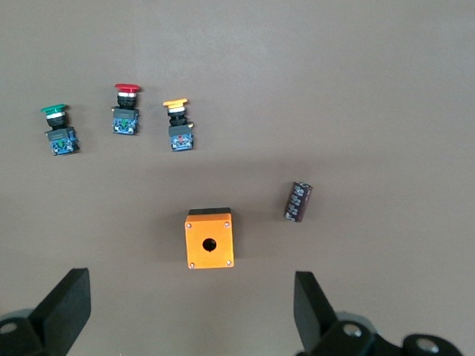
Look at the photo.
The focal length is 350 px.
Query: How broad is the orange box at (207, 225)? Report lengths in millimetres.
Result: Maybe 71 mm.
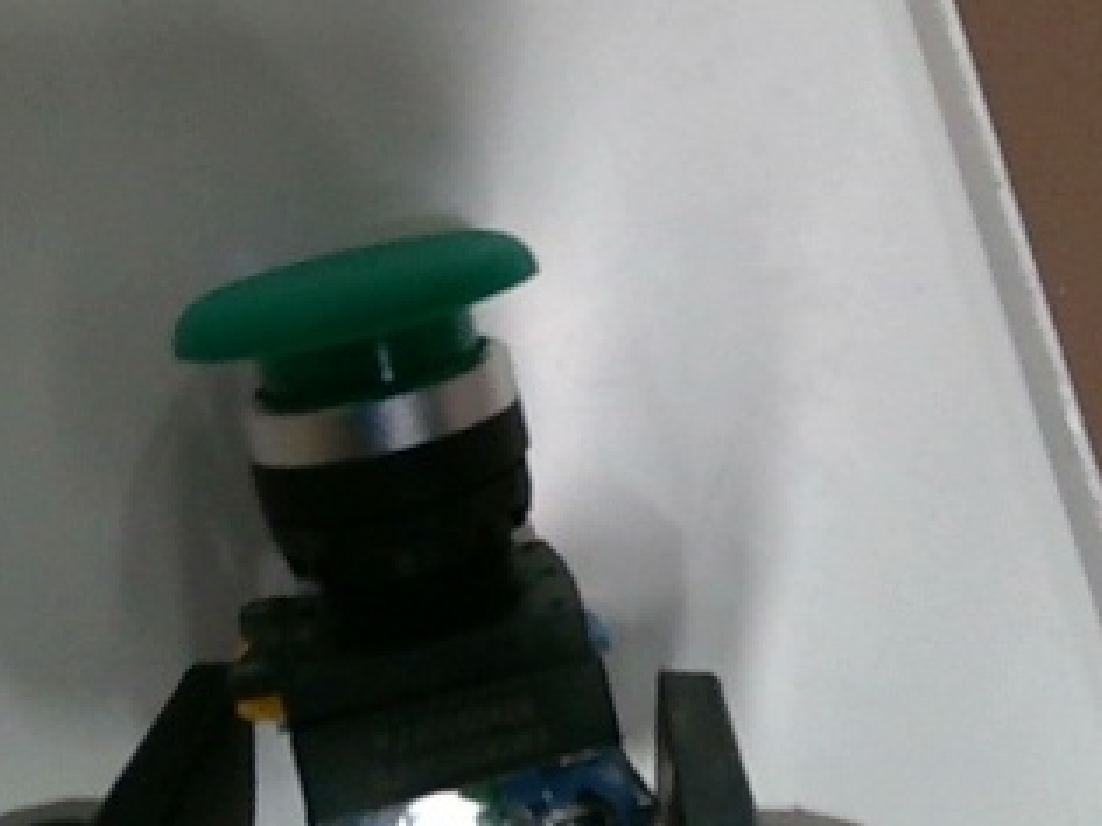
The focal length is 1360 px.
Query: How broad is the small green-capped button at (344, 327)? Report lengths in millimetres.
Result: Maybe 16 mm.
